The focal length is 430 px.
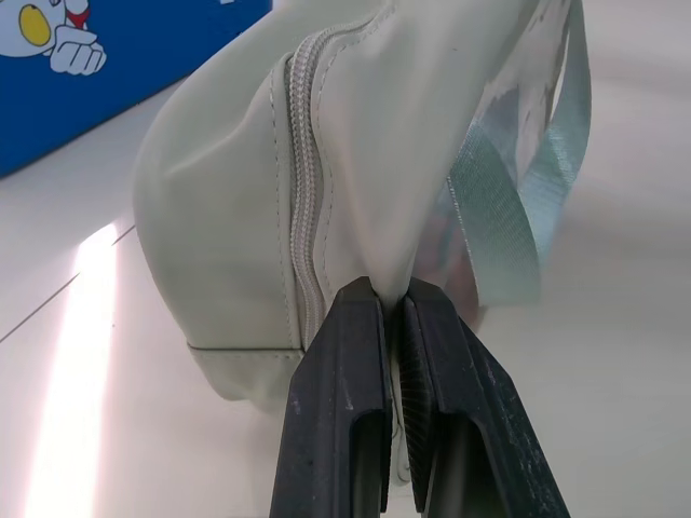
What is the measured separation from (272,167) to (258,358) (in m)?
0.063

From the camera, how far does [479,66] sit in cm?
9.1

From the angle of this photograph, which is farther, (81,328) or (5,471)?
(81,328)

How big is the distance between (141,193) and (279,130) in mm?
43

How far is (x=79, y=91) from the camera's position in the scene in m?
0.361

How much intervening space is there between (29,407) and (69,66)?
277 millimetres

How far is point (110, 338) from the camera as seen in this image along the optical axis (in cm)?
24.5

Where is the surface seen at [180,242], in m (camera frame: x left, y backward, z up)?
(0.044, -0.115, 0.005)

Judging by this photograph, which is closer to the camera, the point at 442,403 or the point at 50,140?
the point at 442,403

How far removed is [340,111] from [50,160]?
0.381 metres

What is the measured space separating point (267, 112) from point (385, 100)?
0.026m

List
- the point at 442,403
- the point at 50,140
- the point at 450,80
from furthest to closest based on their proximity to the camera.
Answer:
1. the point at 50,140
2. the point at 450,80
3. the point at 442,403

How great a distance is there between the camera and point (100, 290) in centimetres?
26.8

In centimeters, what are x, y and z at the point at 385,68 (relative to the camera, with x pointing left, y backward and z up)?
(-0.9, -9.1, 4.1)

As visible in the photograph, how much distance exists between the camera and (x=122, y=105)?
39.7 centimetres

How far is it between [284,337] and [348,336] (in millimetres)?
57

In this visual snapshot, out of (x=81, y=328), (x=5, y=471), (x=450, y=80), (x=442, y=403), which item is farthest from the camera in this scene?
(x=81, y=328)

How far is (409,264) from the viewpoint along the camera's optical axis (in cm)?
8.7

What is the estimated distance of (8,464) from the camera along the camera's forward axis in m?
0.201

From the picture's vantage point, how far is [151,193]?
0.110 metres

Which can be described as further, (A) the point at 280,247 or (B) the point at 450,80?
(A) the point at 280,247

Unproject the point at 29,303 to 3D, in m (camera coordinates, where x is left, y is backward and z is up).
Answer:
(0.200, -0.266, -0.027)

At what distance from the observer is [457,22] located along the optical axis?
0.092m
